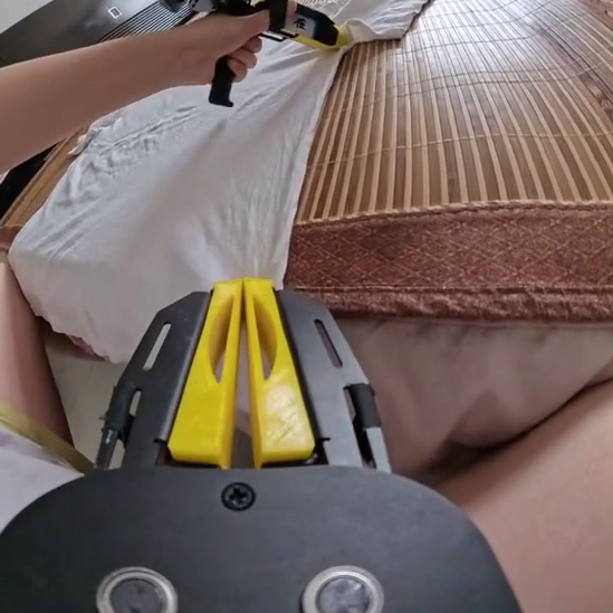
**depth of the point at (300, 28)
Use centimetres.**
The depth is 24.6 centimetres.

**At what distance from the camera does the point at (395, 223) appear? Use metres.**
Roughly 0.161 metres from the viewpoint.

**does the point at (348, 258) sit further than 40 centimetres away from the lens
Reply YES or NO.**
NO.

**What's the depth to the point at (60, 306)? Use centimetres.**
30.3 centimetres from the camera.

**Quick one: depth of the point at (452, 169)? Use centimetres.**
It's 16.0 centimetres away.

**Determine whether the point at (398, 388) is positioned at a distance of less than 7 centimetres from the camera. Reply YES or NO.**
NO.

